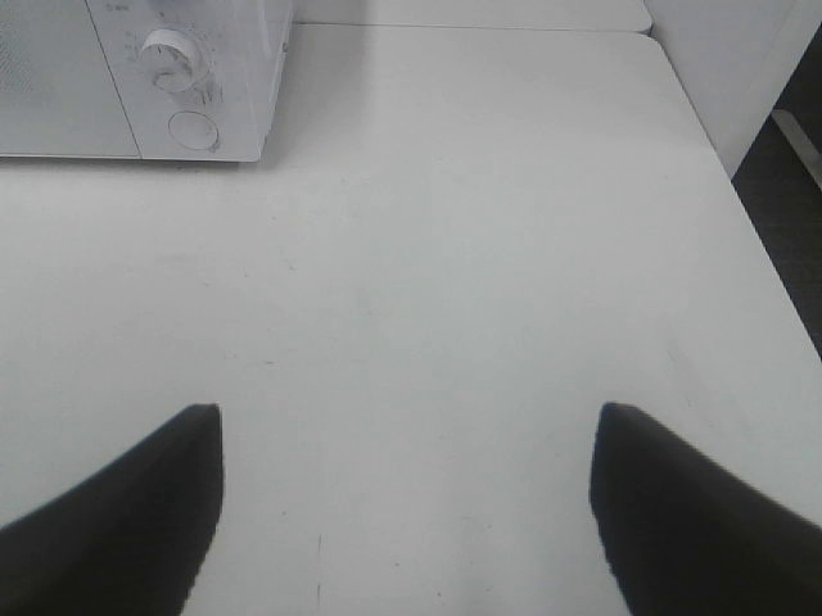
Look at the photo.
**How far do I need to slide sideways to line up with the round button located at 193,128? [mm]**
left 155

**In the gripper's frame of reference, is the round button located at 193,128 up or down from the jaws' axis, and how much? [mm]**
up 7

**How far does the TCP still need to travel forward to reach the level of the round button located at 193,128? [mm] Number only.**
397

